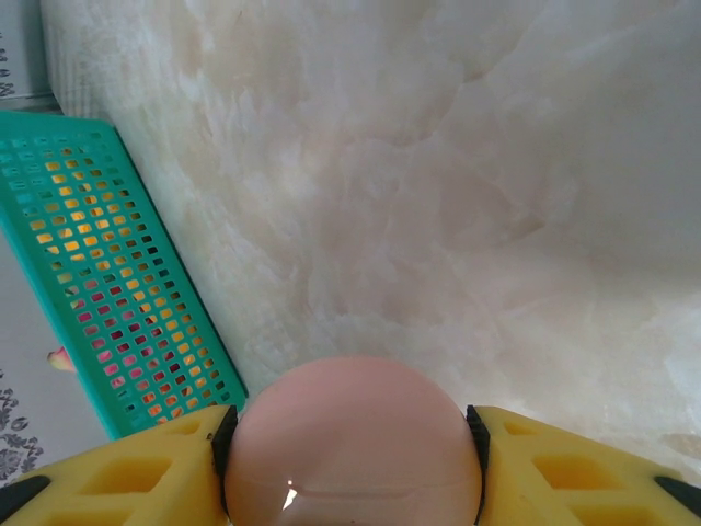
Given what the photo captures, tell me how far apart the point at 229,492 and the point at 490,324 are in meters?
0.100

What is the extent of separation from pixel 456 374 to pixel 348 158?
9.3cm

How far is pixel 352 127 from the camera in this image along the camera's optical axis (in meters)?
0.158

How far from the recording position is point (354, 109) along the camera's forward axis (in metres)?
0.154

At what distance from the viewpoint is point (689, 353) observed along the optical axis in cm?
10.2

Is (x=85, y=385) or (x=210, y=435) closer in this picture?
(x=210, y=435)

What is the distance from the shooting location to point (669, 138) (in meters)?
0.089

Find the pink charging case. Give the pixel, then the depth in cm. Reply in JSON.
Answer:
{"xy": [353, 422], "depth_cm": 7.3}

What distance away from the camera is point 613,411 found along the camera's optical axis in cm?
12.2

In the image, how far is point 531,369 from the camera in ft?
0.456

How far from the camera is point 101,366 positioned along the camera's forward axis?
0.996ft

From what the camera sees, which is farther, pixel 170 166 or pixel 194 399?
pixel 194 399

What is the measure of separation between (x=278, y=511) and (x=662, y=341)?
98 millimetres

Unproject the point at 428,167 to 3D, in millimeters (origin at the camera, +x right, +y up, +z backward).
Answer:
(25, 32, -139)

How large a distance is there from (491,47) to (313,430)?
0.330 feet

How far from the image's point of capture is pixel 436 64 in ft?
0.402

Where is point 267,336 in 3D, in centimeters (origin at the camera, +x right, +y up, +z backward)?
(-5.7, -4.8, -29.7)
